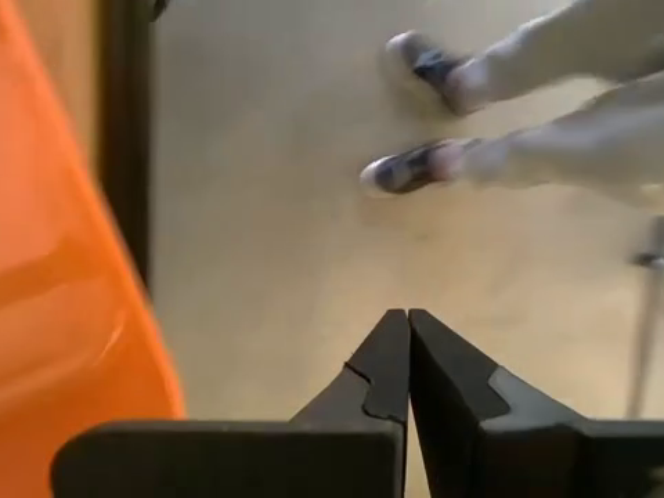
Work out how far the surface at (202, 242) is from the camera's viewpoint. A rough figure will do. Tell me briefly. Answer: Its depth is about 88 centimeters.
How far is the surface at (650, 329) beyond the surface at (234, 365) as seen from the camera? A rough figure will do. Tell me briefly. Answer: 44 centimeters behind.
Which object lies further away from the lens, the surface at (184, 240) or the surface at (619, 292)? Tell me briefly. Answer: The surface at (619, 292).
The surface at (179, 226) — depth? A rough figure will do. Tell me briefly. Answer: Maybe 86 centimeters.
What's the distance from my viewpoint to the surface at (594, 305)? A rough figure will do. Tell me briefly. Answer: Approximately 128 centimeters.
